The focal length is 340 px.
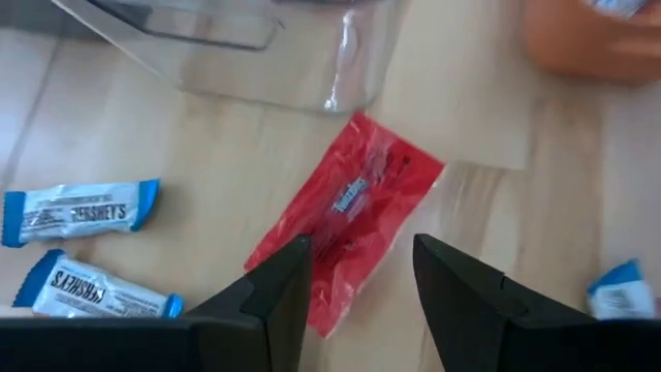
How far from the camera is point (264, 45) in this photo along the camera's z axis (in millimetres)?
217

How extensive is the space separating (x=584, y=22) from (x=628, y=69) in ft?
0.168

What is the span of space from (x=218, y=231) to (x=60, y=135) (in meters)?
0.125

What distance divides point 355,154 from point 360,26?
88 millimetres

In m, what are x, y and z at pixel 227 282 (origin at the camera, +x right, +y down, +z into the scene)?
(-0.060, 0.053, 0.189)

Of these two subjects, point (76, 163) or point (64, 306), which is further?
point (76, 163)

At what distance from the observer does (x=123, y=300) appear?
0.597 feet

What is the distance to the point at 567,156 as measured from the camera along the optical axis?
0.630ft

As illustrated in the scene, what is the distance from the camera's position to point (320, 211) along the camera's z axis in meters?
0.187

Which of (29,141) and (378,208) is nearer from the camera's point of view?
(378,208)

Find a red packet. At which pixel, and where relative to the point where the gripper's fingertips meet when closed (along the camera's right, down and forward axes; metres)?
(346, 219), offset (-0.003, -0.002, 0.076)

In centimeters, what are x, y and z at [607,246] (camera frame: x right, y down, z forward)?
(15.0, 3.1, 18.1)

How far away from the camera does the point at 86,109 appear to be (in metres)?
0.215

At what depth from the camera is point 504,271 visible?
0.597ft

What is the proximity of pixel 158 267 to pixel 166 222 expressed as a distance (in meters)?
0.026

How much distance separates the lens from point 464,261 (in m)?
0.083

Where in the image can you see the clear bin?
(258, 52)

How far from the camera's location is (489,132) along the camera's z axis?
19.8cm
